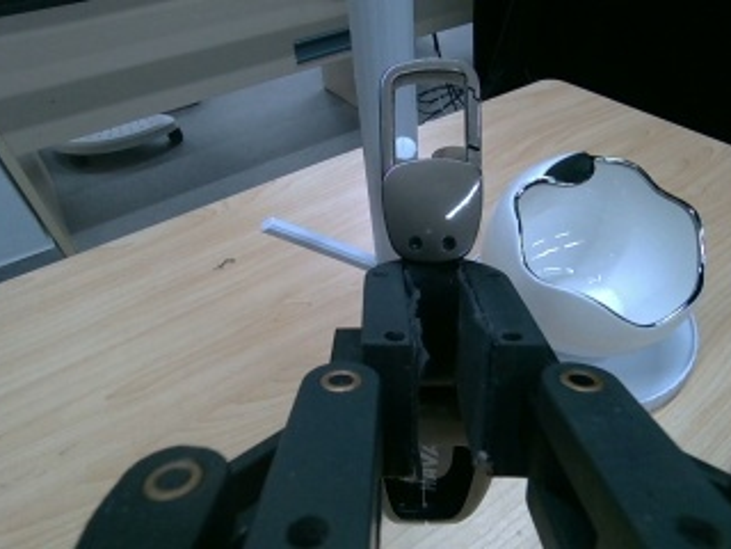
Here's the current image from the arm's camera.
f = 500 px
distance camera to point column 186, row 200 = 1708 mm
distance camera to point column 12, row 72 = 1193 mm
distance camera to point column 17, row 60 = 1187 mm
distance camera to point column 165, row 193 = 1749 mm
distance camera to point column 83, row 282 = 438 mm
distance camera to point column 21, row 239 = 1349 mm
